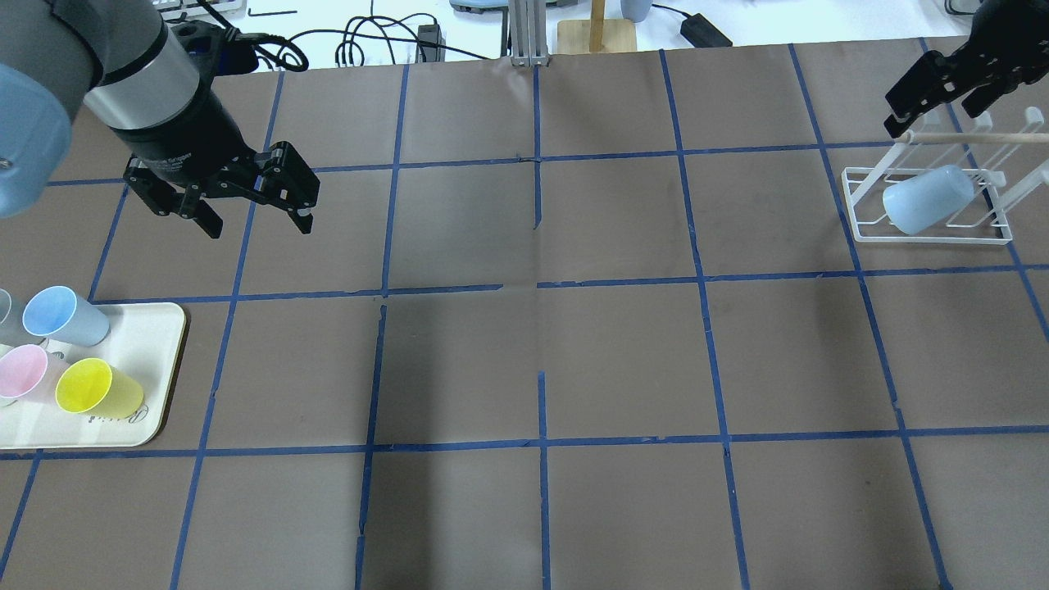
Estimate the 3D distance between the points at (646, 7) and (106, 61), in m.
1.069
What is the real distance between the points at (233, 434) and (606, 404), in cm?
53.0
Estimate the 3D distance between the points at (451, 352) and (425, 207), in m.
0.262
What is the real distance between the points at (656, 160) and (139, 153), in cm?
75.2
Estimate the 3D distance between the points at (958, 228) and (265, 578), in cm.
111.5
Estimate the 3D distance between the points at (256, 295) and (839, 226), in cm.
92.4
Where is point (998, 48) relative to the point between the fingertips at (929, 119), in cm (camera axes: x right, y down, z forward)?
-3.0, -2.0, -12.3
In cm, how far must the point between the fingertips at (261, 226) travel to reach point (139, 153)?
15.2
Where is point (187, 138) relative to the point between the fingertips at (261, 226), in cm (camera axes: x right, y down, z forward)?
1.5, -4.7, -14.9
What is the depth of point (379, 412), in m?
0.817
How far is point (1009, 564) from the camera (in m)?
0.697
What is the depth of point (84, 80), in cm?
31.2
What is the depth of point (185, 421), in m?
0.828
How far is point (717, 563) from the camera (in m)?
0.715
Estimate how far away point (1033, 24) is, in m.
0.438
